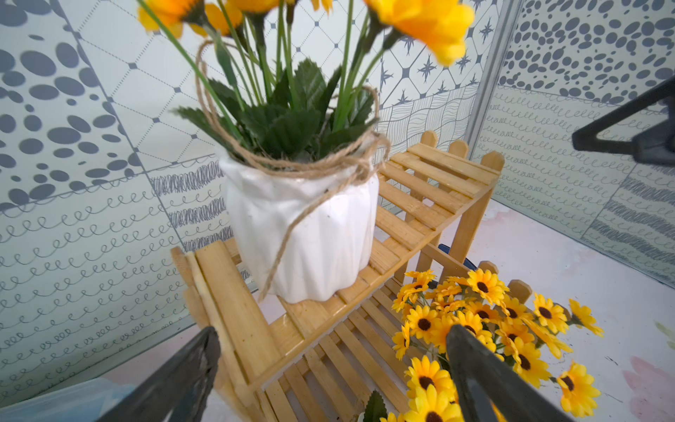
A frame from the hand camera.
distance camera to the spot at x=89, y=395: 25 centimetres
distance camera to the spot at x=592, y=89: 50 centimetres
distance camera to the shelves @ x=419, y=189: 22 centimetres
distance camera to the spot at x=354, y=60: 10 centimetres
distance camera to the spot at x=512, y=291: 28 centimetres
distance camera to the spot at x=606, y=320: 41 centimetres
